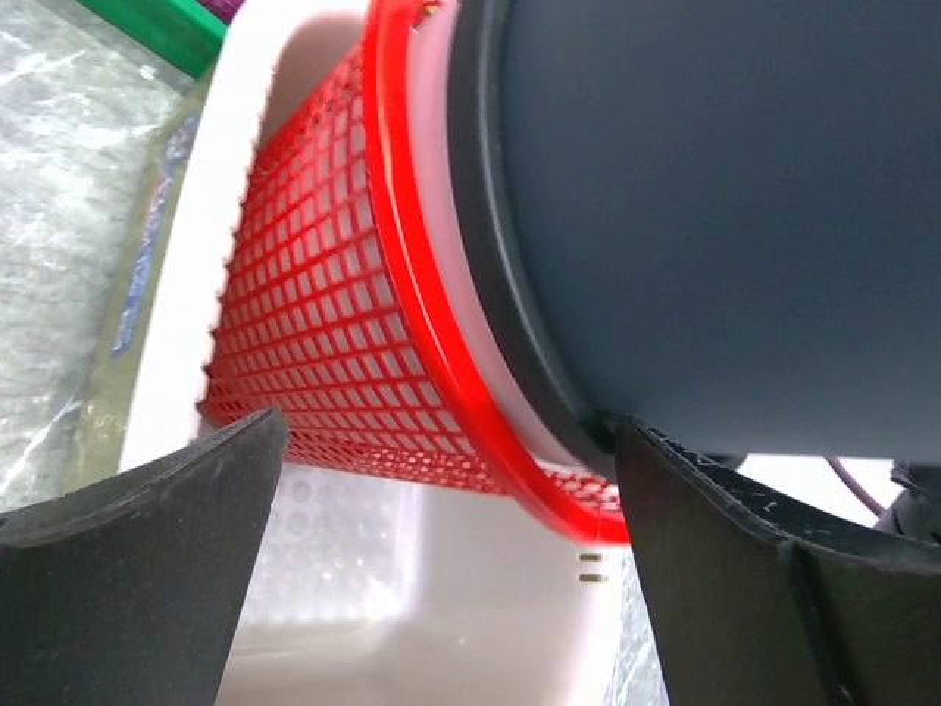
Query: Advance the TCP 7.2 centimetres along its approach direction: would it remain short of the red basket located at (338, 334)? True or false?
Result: false
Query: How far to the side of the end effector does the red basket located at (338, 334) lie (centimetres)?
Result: Approximately 3.4 centimetres to the left.
